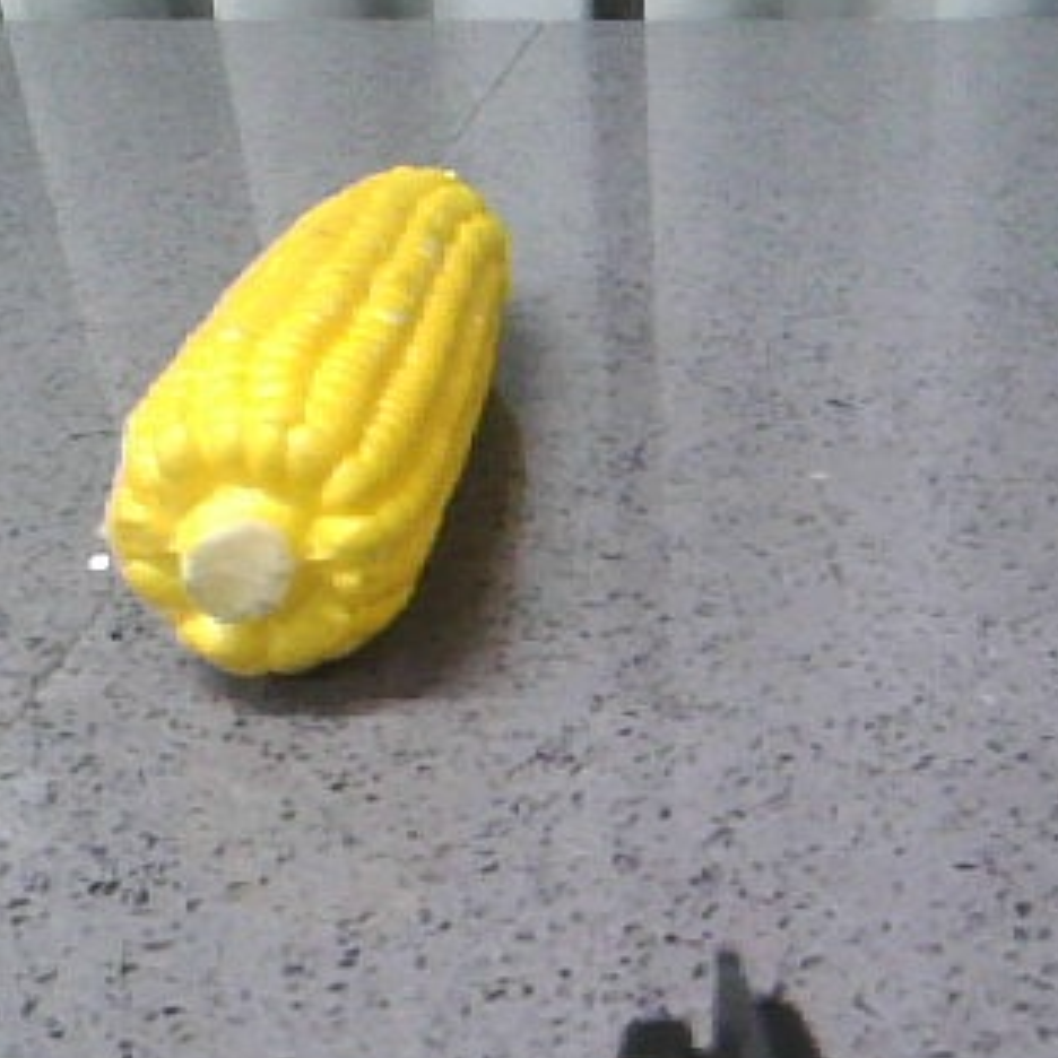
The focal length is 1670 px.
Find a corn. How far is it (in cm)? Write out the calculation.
Pixel: (300, 449)
Endpoints: (173, 357), (458, 468)
Span in the image = √((458 - 173)² + (468 - 357)²) = 306 px
Physical span ≈ 4.6 cm
Depth = focal length · physical span / span in the image = 1670 · 4.6 / 306 = 25.1 cm
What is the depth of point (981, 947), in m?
0.209
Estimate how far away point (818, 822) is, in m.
0.231
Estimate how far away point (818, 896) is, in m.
0.218
